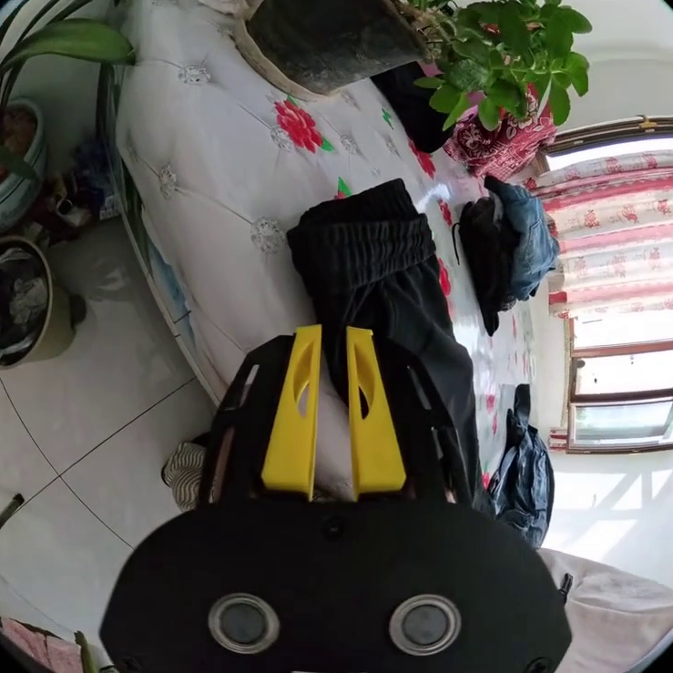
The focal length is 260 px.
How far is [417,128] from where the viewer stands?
47.7 centimetres

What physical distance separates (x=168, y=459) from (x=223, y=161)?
998 mm

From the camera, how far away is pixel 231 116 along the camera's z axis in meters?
0.19

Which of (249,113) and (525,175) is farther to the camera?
(525,175)

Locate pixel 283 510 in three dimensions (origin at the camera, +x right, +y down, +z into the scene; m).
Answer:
(-0.012, 0.040, 0.050)

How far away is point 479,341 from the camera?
72.0cm

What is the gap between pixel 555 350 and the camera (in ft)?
6.12

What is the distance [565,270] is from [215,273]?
2.34 m

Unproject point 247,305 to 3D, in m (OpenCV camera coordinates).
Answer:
(-0.081, -0.028, 0.224)

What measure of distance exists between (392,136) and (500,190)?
14.64 inches

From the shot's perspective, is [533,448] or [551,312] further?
[551,312]

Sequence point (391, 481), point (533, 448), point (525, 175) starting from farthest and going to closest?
point (525, 175) > point (533, 448) > point (391, 481)

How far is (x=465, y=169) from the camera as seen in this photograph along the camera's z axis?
3.024ft

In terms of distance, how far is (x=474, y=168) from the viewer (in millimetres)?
935

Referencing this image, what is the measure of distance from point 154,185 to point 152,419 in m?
0.87

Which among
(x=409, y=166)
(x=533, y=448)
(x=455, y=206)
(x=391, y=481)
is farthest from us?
(x=533, y=448)

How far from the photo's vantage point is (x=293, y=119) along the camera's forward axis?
0.25 metres

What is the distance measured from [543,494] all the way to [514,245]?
115.4 cm

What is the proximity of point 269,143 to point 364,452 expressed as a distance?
0.971ft

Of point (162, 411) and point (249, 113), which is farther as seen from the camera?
point (162, 411)

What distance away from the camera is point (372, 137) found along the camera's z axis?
0.38 meters

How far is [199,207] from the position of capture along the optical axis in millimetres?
193

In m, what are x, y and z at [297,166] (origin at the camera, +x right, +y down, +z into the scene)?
(-0.045, -0.192, 0.251)
